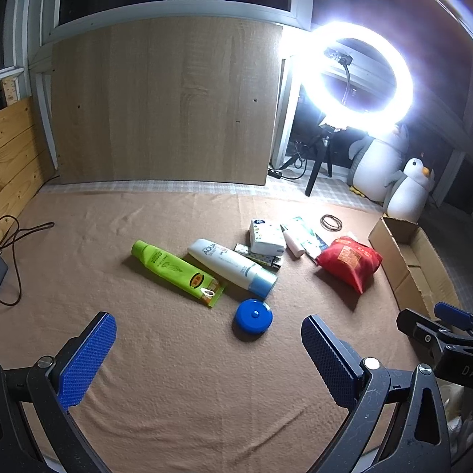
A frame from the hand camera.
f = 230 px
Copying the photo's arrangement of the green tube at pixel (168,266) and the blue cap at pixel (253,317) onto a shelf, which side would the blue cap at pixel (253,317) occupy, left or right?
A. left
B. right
B
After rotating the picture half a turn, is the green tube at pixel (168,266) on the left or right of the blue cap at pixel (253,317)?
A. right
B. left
A
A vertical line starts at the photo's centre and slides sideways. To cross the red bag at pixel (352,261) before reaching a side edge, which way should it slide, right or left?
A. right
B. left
A
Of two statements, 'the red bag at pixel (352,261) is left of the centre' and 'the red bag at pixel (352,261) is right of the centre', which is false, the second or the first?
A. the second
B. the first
B
